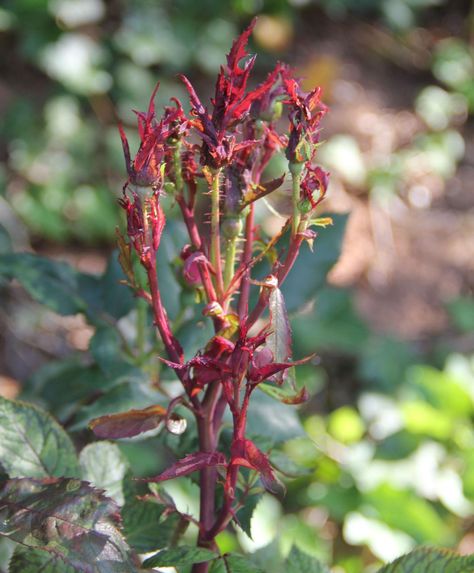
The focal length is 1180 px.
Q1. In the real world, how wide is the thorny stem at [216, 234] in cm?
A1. Roughly 0.3cm.

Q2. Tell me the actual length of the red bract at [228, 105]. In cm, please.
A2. Roughly 4.9cm.

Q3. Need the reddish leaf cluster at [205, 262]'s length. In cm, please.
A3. Roughly 17.7cm.

